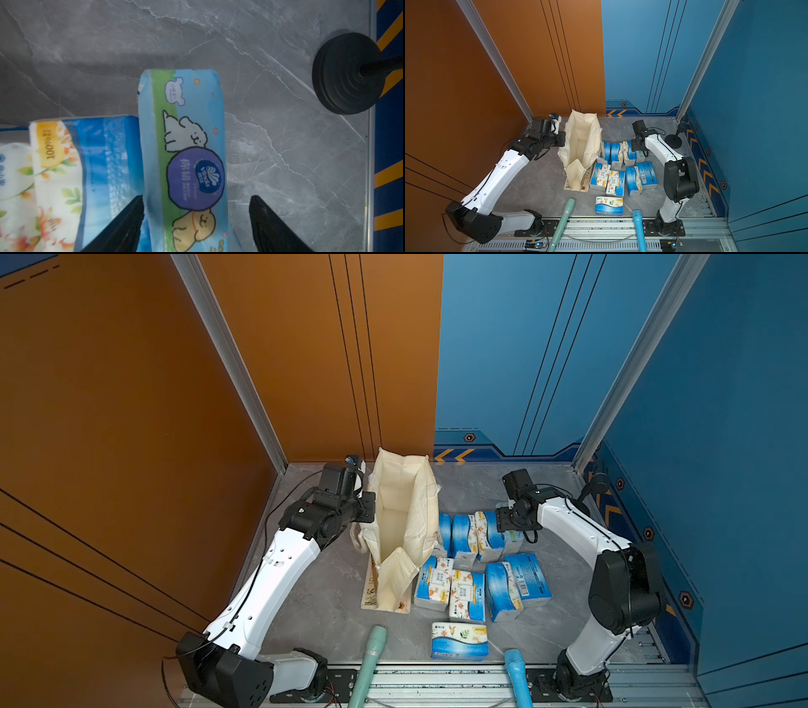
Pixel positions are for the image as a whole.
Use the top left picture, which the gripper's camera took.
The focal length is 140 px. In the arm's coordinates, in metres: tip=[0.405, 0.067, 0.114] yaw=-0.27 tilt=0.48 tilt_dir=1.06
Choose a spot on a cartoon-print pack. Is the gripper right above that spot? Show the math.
Cartoon-print pack: at (185, 130)
Going straight down, the gripper lands at: (198, 204)
Error right in the image ≈ -0.009 m
Error up in the image ≈ 0.046 m
Image right, in the arm's axes = (cos(yaw), sin(yaw)) = (cos(-0.27), sin(-0.27)) = (0.964, -0.267)
Image up, in the arm's axes = (-sin(yaw), cos(yaw)) = (0.267, 0.964)
Move = error right × image right + error up × image up = -0.009 × (0.964, -0.267) + 0.046 × (0.267, 0.964) = (0.004, 0.047) m
New position = tip + move = (0.405, 0.067) + (0.004, 0.047) = (0.409, 0.114) m
Length of the move = √(0.004² + 0.047²) = 0.047 m
Lined up (within 0.02 m)? 0.047 ≥ 0.02, so no
